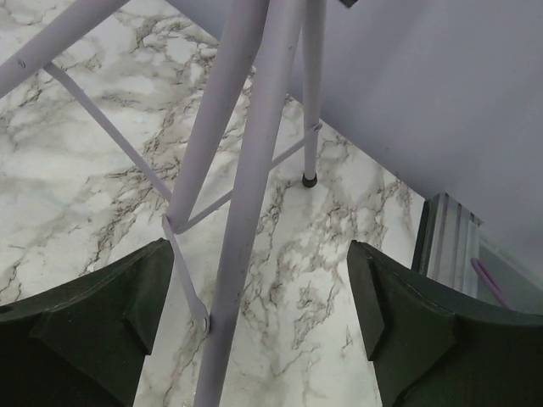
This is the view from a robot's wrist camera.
pixel <129, 331> z-depth ... 4.2 in
pixel <271, 213>–pixel <305, 357> distance ... 6.3 in
pixel <203, 86> minus pixel <305, 357> depth ... 4.6 in
range to pixel <309, 158> ... 15.1 in
